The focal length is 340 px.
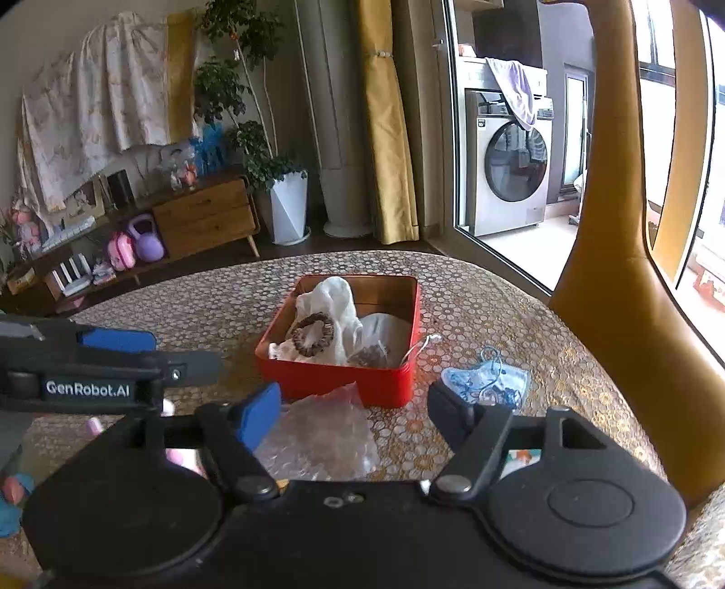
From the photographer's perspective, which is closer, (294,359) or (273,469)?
(273,469)

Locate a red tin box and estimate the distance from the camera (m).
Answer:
[335, 381], 0.356 m

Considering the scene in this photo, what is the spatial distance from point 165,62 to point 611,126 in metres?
1.907

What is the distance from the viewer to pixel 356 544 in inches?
1.71

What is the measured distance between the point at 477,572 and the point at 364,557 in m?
0.017

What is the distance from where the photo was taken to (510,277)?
1.226 m

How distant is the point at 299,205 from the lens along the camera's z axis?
1.725 metres

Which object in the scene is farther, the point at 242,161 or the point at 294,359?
the point at 242,161

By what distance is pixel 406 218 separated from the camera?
1.601m

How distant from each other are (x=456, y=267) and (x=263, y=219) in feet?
4.713

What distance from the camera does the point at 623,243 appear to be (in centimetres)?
49.9

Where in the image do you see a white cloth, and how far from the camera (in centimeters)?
(332,294), 44.2 centimeters

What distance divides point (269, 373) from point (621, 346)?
640 millimetres

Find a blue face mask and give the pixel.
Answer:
(486, 381)

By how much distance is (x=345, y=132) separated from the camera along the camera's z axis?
1.460m

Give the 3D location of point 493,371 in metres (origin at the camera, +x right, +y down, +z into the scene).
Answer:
(0.163, 0.073, 0.375)

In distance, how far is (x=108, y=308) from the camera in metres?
0.629

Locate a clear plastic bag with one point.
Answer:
(321, 435)

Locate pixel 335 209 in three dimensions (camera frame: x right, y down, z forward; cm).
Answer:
(-11.3, -54.3, 175.9)

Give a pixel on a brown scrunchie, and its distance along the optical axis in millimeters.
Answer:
[312, 335], 420 millimeters

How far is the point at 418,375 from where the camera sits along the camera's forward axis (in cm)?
39.8

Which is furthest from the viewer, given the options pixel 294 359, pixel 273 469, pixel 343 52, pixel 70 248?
pixel 70 248
